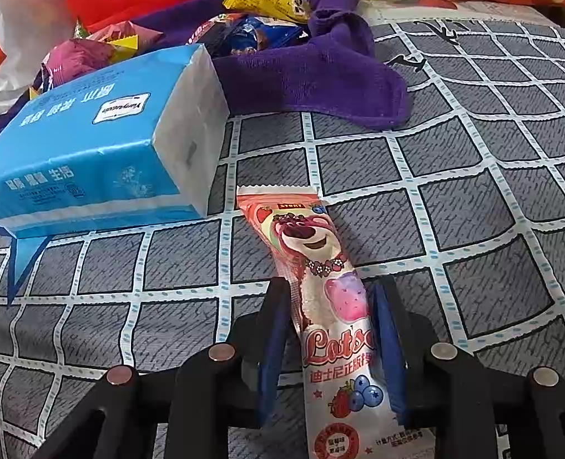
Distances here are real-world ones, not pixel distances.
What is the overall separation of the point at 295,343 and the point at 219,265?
0.049 meters

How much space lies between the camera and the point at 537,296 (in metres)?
0.100

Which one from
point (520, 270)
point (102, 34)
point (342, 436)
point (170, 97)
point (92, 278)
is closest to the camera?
point (342, 436)

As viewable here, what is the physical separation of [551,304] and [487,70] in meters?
0.177

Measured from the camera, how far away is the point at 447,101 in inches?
6.61

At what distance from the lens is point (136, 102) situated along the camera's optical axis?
0.432ft

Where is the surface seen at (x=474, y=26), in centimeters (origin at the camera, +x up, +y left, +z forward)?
(17.5, -16.2, 22.5)

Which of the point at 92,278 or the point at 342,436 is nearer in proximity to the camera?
the point at 342,436

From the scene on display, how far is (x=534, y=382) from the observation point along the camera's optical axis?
59 millimetres

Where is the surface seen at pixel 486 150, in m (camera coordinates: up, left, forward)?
(0.038, -0.099, 0.143)

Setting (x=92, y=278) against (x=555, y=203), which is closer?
(x=555, y=203)

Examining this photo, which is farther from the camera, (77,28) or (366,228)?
(77,28)

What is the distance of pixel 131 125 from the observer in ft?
0.405

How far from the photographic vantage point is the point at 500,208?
0.127m

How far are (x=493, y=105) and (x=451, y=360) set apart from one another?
16.4 centimetres

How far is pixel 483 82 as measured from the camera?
181 mm

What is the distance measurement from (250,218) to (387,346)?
0.074 meters

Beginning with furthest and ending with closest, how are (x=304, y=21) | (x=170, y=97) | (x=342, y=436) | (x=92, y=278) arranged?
(x=304, y=21), (x=92, y=278), (x=170, y=97), (x=342, y=436)

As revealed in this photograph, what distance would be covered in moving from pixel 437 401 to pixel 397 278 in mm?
63

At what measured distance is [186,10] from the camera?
323 millimetres

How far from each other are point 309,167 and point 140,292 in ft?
0.331

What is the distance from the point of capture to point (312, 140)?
178mm

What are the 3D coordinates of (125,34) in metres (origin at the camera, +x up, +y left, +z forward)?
(0.183, 0.161, 0.271)
